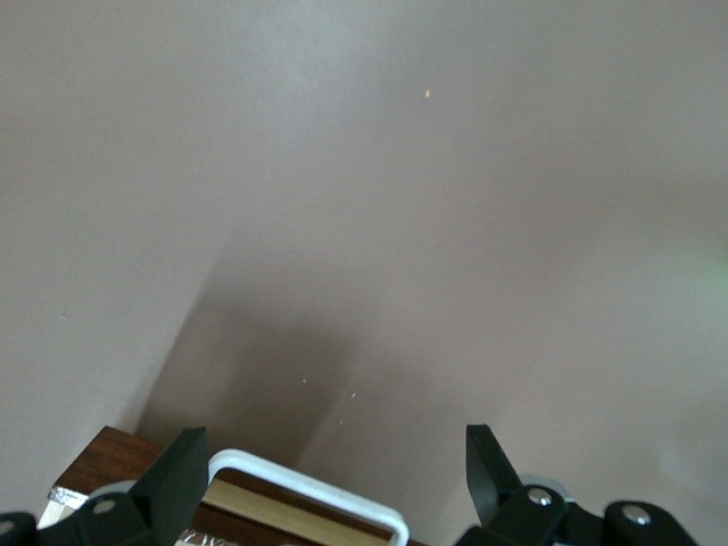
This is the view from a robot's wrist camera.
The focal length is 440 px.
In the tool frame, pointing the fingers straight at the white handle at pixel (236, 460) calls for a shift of 8.0 cm left and 8.6 cm down.
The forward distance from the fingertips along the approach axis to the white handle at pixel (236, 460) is 13.5 cm.
